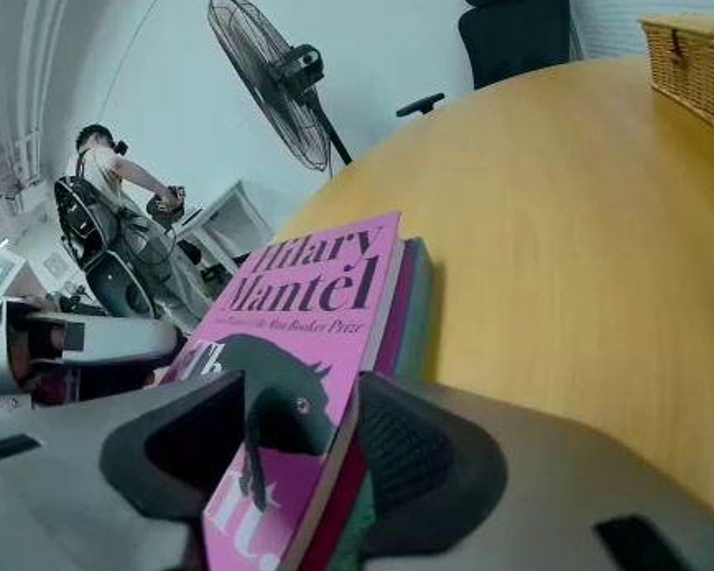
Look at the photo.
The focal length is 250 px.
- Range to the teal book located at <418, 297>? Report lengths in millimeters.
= 161
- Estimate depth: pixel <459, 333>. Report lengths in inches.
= 6.2
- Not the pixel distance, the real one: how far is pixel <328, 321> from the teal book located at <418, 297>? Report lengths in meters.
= 0.068
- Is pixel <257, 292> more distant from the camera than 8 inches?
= Nope.
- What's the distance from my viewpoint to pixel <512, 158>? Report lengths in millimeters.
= 244
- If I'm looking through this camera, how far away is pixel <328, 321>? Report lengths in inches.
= 4.7
